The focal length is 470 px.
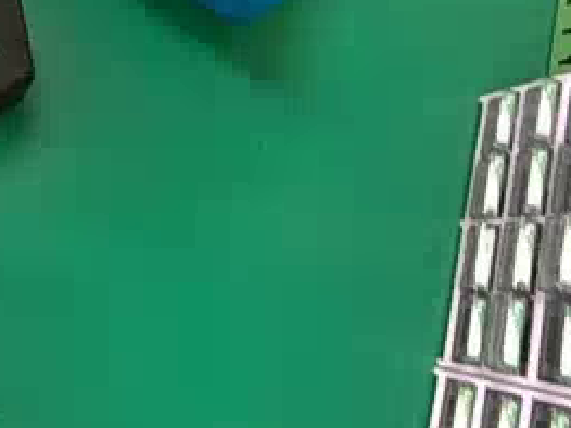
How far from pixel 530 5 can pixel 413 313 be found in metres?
0.484

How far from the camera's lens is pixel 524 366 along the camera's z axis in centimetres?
46.3

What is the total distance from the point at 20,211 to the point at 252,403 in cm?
22.8

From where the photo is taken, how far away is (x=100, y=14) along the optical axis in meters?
0.306

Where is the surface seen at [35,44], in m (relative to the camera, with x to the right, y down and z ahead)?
(-0.155, -0.106, 0.277)

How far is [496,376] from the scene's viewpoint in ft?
1.568

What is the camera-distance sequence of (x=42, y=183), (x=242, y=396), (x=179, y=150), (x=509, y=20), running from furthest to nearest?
1. (x=509, y=20)
2. (x=242, y=396)
3. (x=179, y=150)
4. (x=42, y=183)

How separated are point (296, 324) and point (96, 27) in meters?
0.276

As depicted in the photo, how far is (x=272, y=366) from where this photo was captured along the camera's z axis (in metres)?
0.383

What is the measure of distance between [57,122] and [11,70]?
0.064 m

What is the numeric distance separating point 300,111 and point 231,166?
91 mm

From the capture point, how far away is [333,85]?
1.462 feet

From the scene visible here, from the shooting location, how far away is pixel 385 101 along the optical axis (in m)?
0.493

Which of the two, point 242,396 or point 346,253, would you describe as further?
point 346,253

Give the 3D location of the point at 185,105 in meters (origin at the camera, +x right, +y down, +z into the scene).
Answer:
(-0.075, -0.080, 0.344)

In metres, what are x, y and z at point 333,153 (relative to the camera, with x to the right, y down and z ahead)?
(0.042, -0.055, 0.441)

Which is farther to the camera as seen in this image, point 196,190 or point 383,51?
point 383,51

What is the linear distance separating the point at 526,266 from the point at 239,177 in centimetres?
29.8

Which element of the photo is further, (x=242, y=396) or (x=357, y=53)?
(x=357, y=53)

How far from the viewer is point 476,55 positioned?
0.609m

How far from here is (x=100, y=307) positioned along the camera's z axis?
29.3cm

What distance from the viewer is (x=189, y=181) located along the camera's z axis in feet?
1.123

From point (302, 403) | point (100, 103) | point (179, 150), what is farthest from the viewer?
point (302, 403)
